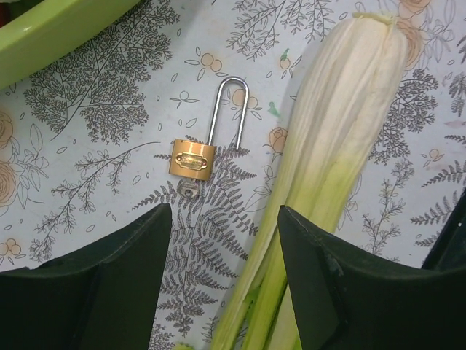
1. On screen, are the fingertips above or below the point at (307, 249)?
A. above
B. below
A. above
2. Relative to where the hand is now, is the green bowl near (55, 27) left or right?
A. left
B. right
A. left
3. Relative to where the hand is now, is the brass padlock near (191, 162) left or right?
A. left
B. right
A. left
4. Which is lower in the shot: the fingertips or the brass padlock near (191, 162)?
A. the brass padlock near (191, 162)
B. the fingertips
B. the fingertips
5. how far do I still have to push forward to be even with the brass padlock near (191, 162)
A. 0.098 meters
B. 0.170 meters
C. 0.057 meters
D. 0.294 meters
C. 0.057 meters
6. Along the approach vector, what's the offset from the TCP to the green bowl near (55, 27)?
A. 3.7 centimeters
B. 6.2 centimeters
B. 6.2 centimeters
